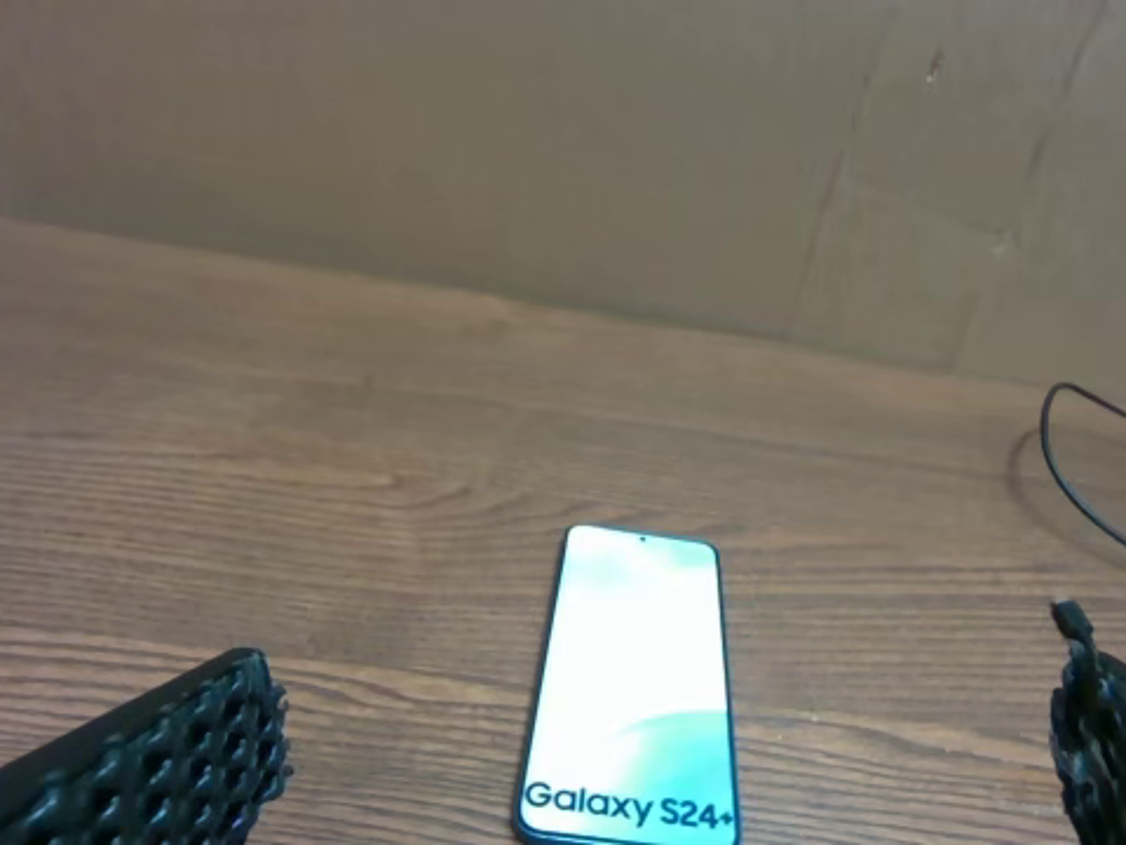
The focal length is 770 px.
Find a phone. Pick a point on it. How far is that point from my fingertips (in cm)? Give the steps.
Where the fingertips would meet: at (639, 694), depth ≈ 9.5 cm
Phone: at (627, 773), depth ≈ 26.1 cm
Ahead = object depth - fingertip depth = 26.1 - 9.5 = 16.6 cm
Right of the fingertips ≈ -0.6 cm
Down from the fingertips ≈ 8.6 cm
Total distance = sqrt(ahead^2 + right^2 + down^2) = sqrt(16.6^2 + (-0.6)^2 + 8.6^2) = 18.7 cm
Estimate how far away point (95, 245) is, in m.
0.556
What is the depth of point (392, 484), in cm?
38.5
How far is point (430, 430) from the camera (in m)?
0.431
